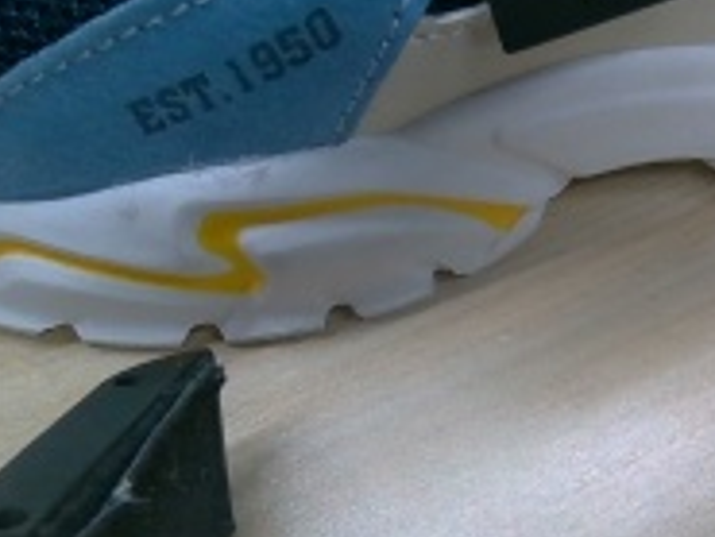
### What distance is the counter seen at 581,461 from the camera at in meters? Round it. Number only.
0.10

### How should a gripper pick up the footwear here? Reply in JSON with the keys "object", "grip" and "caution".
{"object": "shoe", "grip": "close the fingers on opposite sides of the shoe with moderate force", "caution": "avoid crushing the soft upper or scuffing the sole"}

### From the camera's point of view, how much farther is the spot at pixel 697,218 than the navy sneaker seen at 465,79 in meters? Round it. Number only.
0.03

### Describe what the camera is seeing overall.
A close-up shows the side of a shoe with a thick white sole, a wavy yellow stripe and a blue panel printed with "EST. 1950". It rests on a light, wood-look surface. Dark gripper fingers reach in from the lower left and the top of the view.

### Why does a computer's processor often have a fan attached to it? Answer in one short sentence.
The fan carries away heat so the processor doesn't overheat.

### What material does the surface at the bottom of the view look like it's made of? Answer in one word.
Wood

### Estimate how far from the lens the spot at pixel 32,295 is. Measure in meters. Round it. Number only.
0.11

